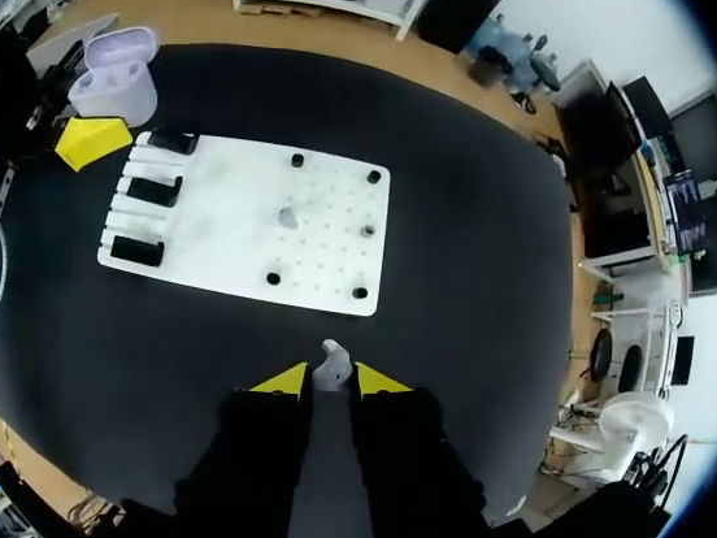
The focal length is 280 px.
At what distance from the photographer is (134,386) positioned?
0.189 meters

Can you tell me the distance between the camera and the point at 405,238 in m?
0.291

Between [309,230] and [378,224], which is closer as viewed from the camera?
[309,230]

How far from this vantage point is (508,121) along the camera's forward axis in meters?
1.477

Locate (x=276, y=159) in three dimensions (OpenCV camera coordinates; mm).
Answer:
(-83, -113, 257)

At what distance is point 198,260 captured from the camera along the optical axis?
0.223 m

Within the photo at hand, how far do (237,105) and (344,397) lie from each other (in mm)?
344

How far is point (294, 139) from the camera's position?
0.272 m

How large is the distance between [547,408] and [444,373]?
249mm

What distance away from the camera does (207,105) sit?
24.9 centimetres

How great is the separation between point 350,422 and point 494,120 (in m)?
0.489

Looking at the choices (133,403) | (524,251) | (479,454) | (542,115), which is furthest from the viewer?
(542,115)

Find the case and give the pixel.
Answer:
(117, 79)

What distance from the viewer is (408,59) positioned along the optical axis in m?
1.332

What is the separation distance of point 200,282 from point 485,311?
31.3 cm

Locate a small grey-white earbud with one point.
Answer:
[333,360]

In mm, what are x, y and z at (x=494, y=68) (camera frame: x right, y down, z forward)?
(918, -1304, 1279)

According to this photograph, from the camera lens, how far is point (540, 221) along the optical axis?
36.8cm
